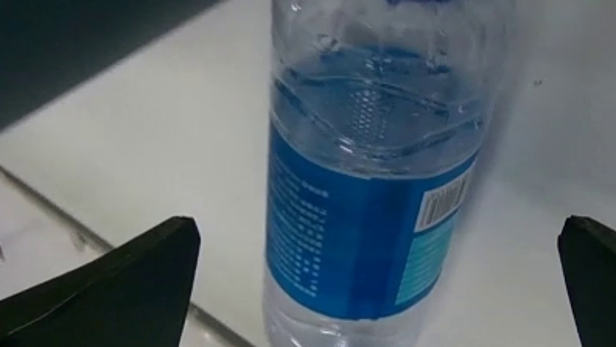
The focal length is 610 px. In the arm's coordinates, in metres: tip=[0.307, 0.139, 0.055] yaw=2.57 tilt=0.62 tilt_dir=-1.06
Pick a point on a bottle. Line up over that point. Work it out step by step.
Bottle: pixel (394, 24)
Where the gripper would land: (421, 183)
Gap right in the image: about -0.014 m
Gap up in the image: about 0.039 m
Image right, in the arm's axes = (cos(yaw), sin(yaw)) = (cos(2.57), sin(2.57)) = (-0.841, 0.541)
Image up, in the arm's axes = (-sin(yaw), cos(yaw)) = (-0.541, -0.841)
Move = gap right * image right + gap up * image up = -0.014 * (-0.841, 0.541) + 0.039 * (-0.541, -0.841) = (-0.009, -0.040) m
New position = tip + move = (0.307, 0.139) + (-0.009, -0.040) = (0.298, 0.099) m
Length of the move = sqrt((-0.009)^2 + (-0.040)^2) = 0.041 m
Lined up before moving (within 0.02 m)? 0.041 >= 0.02, so no
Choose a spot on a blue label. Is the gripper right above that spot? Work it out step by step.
Blue label: pixel (355, 243)
Where the gripper would land: (421, 183)
Gap right in the image: about -0.013 m
Gap up in the image: about -0.018 m
Image right, in the arm's axes = (cos(yaw), sin(yaw)) = (cos(2.57), sin(2.57)) = (-0.841, 0.541)
Image up, in the arm's axes = (-sin(yaw), cos(yaw)) = (-0.541, -0.841)
Move = gap right * image right + gap up * image up = -0.013 * (-0.841, 0.541) + (-0.018) * (-0.541, -0.841) = (0.021, 0.008) m
New position = tip + move = (0.307, 0.139) + (0.021, 0.008) = (0.328, 0.147) m
Length of the move = sqrt(0.021^2 + 0.008^2) = 0.022 m
Lined up (within 0.02 m)? 0.022 >= 0.02, so no
